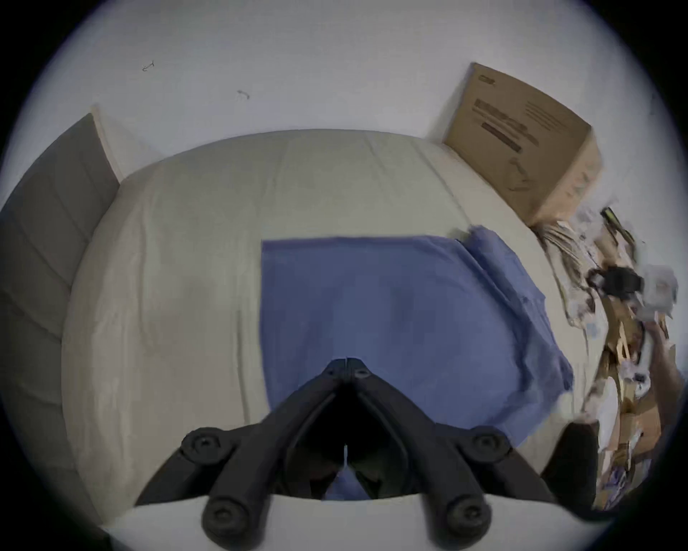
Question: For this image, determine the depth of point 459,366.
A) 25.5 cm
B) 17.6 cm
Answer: A) 25.5 cm

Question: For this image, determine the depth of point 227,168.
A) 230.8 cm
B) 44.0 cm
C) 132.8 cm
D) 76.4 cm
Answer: B) 44.0 cm

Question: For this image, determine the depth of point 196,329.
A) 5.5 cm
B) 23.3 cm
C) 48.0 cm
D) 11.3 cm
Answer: B) 23.3 cm

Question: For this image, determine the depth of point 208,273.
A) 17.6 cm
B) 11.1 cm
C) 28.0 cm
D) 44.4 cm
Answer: C) 28.0 cm

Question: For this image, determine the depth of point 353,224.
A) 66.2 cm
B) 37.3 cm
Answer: B) 37.3 cm

